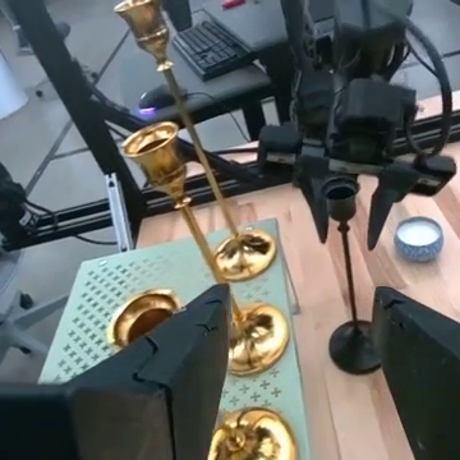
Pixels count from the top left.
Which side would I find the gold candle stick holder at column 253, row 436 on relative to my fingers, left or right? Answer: left
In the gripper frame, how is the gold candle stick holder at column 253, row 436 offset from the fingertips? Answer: left: 1.8 cm, down: 16.2 cm, forward: 10.7 cm
